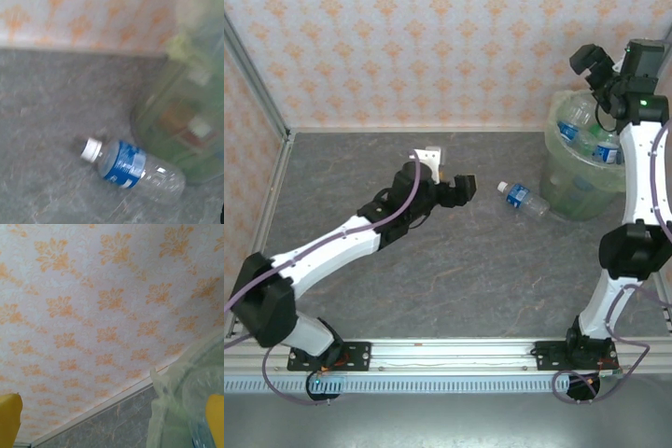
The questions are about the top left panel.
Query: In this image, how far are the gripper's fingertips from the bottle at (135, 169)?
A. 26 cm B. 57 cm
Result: A. 26 cm
